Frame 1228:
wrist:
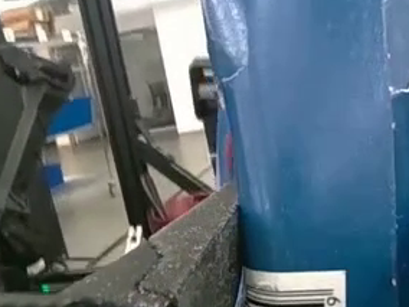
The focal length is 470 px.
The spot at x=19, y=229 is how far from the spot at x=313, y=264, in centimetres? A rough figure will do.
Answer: 77 cm
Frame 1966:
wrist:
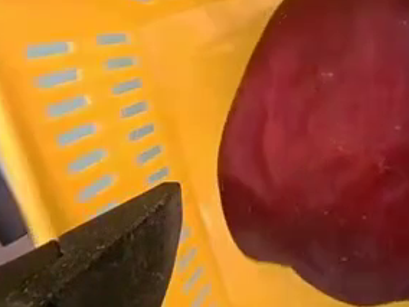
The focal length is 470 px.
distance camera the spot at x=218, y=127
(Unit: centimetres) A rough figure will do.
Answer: 17 cm
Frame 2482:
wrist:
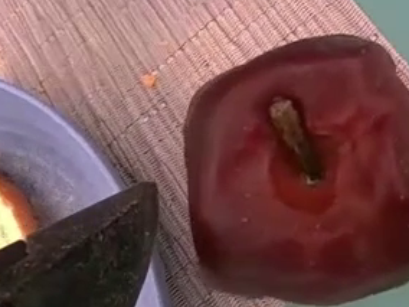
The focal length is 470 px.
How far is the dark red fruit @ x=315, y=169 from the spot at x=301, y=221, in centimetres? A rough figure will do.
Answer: 1 cm
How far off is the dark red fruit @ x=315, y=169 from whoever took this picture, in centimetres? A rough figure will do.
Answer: 9 cm
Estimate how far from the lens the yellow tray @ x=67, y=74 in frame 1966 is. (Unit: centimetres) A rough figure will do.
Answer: 14 cm
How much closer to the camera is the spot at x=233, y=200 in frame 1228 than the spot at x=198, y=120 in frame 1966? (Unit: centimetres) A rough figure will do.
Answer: 8 cm
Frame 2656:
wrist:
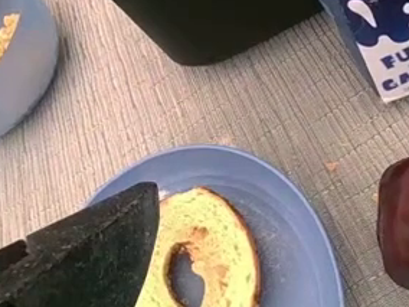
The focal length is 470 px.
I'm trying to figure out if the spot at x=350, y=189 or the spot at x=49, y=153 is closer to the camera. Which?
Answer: the spot at x=350, y=189
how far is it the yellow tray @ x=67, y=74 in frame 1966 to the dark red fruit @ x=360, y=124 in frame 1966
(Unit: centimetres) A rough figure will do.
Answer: 9 cm
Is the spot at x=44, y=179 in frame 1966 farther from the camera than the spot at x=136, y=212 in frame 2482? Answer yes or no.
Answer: yes
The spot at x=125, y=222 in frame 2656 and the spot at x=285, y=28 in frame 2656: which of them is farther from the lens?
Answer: the spot at x=285, y=28 in frame 2656
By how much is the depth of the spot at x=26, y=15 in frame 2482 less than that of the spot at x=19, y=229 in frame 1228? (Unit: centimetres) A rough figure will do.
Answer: 58 cm
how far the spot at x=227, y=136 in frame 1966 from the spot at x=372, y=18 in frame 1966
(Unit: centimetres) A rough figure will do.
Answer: 4 cm
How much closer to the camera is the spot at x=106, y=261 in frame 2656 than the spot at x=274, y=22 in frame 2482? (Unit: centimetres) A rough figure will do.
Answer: 8 cm
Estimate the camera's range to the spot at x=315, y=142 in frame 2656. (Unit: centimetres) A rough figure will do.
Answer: 28 cm
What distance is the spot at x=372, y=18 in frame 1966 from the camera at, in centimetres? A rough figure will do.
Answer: 9 cm
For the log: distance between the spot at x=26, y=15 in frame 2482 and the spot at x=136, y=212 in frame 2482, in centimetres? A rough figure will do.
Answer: 15 cm
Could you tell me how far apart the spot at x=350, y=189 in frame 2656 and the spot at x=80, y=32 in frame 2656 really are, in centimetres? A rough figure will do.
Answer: 31 cm
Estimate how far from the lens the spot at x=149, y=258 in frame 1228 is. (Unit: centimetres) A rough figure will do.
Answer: 7 cm
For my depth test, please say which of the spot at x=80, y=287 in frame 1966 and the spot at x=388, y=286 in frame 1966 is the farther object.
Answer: the spot at x=388, y=286 in frame 1966
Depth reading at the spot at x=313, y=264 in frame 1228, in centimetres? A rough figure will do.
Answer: 9 cm
